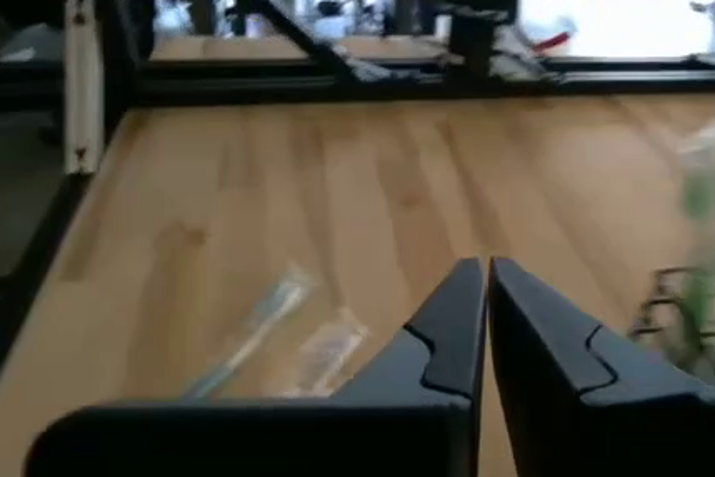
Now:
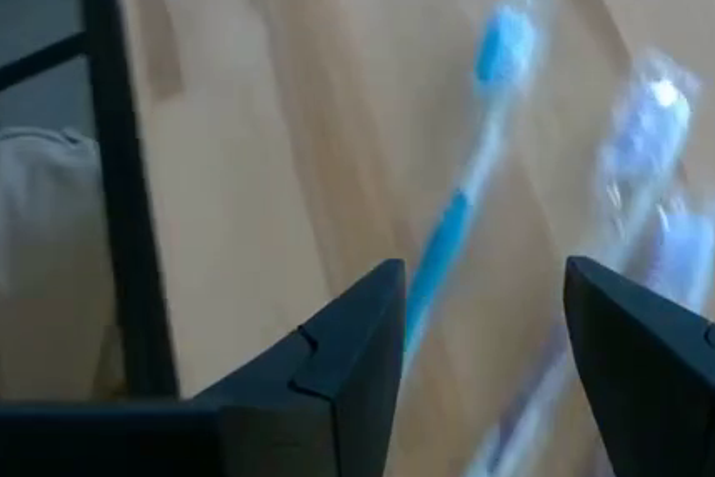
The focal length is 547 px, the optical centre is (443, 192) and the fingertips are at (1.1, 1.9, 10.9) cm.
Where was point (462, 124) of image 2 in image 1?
[243, 328]
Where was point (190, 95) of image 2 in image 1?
[85, 283]
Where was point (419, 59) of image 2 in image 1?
[234, 292]
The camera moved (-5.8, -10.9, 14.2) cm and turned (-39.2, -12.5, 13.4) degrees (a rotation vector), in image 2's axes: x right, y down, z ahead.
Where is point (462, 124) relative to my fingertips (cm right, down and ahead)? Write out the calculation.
Match in image 1: (243, 328)
Lens distortion: small
With the camera's turn undone = (243, 328) rotated by (39.2, 12.5, -13.4) degrees = (358, -30)
Parallax in y = -30 - 124 = -154 px
Pixels from centre = -30 - 192 = -222 px
Depth = (focal length · move down - pixels from centre · move ahead) / parallax = (547 · (-10.9) - (-222) · 14.2) / (-154) = (-5962.3 - (-3152.4)) / (-154) = -2809.9 / (-154) = 18.2 cm
Right of the camera = (x - centre x) · depth / focal length = (462 - 443) · 18.2 / 547 = 0.6 cm
Down from the camera = (y - centre y) · depth / focal length = (124 - 192) · 18.2 / 547 = -2.3 cm
From the fingertips = (right, down, depth) - fingertips = (0.6, -2.3, 18.2) - (1.1, 1.9, 10.9) = (-0.5, -4.2, 7.3) cm
Between the fingers? no
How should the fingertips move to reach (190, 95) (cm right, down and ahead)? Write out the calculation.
Match in image 1: (85, 283)
Lens distortion: small
With the camera's turn undone = (85, 283) rotated by (39.2, 12.5, -13.4) degrees = (203, -35)
Parallax in y = -35 - 95 = -130 px
Pixels from centre = -35 - 192 = -227 px
Depth = (focal length · move down - pixels from centre · move ahead) / parallax = (547 · (-10.9) - (-227) · 14.2) / (-130) = (-5962.3 - (-3223.4)) / (-130) = -2738.9 / (-130) = 21.1 cm
Right of the camera = (x - centre x) · depth / focal length = (190 - 443) · 21.1 / 547 = -9.8 cm
Down from the camera = (y - centre y) · depth / focal length = (95 - 192) · 21.1 / 547 = -3.7 cm
From the fingertips = (right, down, depth) - fingertips = (-9.8, -3.7, 21.1) - (1.1, 1.9, 10.9) = (-10.9, -5.6, 10.2) cm
Between the fingers? no
